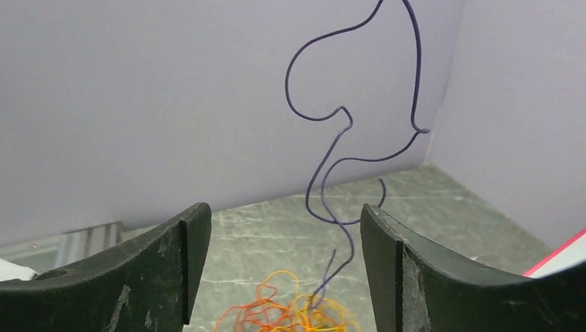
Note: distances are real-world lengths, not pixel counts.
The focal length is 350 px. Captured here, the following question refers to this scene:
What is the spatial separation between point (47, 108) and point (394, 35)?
0.606 meters

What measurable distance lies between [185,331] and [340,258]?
0.859 feet

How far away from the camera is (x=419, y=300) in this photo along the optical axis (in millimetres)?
76

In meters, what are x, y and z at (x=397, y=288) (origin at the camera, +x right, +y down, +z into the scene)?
(0.028, 0.033, 0.093)

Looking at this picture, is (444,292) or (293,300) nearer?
(444,292)

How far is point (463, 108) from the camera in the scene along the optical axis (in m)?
0.749

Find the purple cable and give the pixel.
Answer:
[338,139]

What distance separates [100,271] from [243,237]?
559mm

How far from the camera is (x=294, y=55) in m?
0.618

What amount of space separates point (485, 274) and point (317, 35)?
601mm

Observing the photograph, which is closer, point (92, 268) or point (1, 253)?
point (92, 268)

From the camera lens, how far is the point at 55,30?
0.473 metres

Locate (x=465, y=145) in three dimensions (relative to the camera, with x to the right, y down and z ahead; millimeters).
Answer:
(380, -44, 758)

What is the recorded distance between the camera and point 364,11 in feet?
2.060

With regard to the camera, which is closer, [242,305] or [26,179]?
[242,305]

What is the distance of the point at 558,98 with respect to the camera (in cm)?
56.0

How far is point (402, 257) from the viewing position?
8.9cm

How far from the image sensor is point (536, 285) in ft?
0.132
